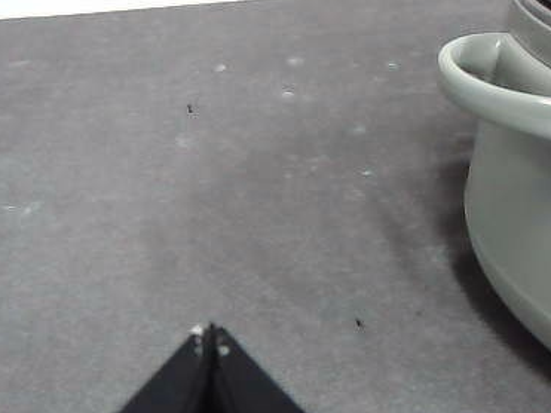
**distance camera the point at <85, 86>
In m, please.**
0.544 meters

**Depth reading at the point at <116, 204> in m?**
0.392 meters

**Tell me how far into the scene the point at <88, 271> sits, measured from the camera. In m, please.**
0.338 meters

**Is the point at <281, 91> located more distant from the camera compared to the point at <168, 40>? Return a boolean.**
False

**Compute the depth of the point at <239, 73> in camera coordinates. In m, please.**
0.557 meters

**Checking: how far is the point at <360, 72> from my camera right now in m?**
0.553 meters

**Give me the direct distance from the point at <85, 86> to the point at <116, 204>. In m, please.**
0.191 meters

